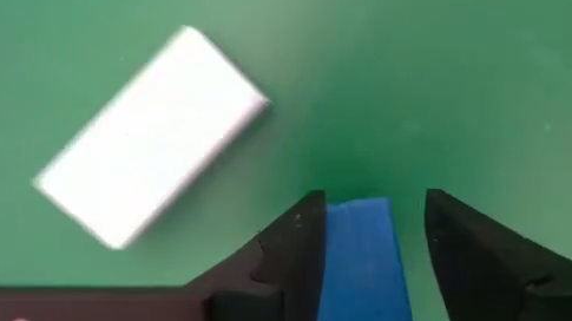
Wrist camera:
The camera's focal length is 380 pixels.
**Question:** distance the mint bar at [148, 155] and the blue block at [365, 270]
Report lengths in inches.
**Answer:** In the real scene, the mint bar at [148, 155] and the blue block at [365, 270] are separated by 2.6 in, point to point.

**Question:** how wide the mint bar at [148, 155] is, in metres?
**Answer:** In reality, the mint bar at [148, 155] is 0.030 m wide.

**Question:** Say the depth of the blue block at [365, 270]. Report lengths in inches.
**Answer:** From the lens, the blue block at [365, 270] is about 3.9 in away.

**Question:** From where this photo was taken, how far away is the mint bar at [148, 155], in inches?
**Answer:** In camera coordinates, the mint bar at [148, 155] has a depth of 4.0 in.

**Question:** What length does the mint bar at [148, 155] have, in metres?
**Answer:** Judging from the image, the mint bar at [148, 155] is about 0.059 m long.

